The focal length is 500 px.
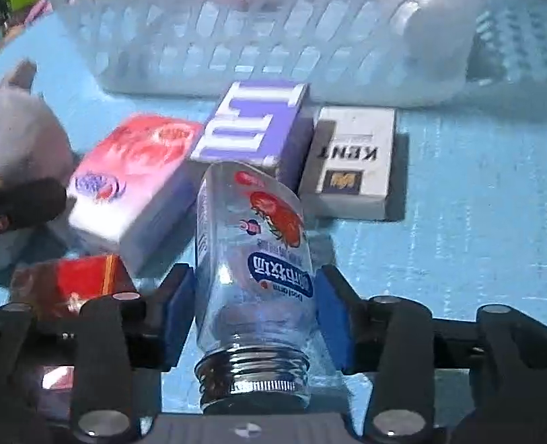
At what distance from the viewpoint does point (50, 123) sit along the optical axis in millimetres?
203

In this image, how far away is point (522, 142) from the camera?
0.22m

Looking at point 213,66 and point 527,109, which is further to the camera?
point 213,66

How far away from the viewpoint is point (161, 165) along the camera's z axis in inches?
7.95

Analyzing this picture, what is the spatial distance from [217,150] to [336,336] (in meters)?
0.10

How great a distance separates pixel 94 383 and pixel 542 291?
157 millimetres

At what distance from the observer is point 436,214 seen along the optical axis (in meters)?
0.20

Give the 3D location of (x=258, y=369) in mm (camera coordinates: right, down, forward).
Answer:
(-3, 35, 114)

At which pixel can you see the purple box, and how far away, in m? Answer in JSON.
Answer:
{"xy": [255, 129], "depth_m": 0.191}

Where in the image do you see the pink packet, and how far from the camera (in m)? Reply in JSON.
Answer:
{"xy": [134, 179], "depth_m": 0.199}

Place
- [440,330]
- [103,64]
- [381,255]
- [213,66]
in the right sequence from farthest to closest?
[103,64] → [213,66] → [381,255] → [440,330]

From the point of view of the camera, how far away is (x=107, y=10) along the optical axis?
9.71 inches

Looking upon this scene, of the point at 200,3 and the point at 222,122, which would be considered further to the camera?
the point at 200,3

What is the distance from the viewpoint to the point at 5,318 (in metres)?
0.08

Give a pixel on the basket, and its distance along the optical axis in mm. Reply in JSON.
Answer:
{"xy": [262, 25], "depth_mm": 229}

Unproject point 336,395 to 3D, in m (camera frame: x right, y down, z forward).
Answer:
(0.019, 0.052, 0.144)

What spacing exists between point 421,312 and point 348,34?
164mm

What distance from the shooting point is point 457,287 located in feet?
0.57

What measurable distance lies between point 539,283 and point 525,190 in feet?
0.16

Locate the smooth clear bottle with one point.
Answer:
(255, 267)

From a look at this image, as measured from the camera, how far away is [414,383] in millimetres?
70
